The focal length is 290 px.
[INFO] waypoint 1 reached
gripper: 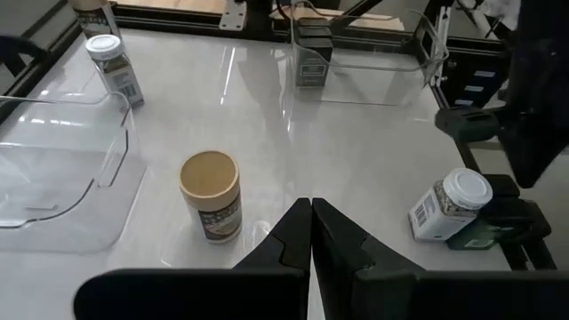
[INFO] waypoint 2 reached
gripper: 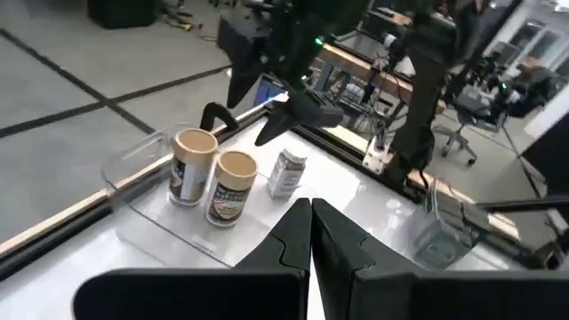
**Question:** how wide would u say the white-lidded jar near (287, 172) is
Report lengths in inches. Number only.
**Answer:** 2.0

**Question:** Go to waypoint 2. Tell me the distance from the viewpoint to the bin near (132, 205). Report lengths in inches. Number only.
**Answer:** 17.0

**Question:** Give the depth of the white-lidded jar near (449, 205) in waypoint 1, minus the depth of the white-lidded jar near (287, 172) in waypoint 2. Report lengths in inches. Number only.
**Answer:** -8.4

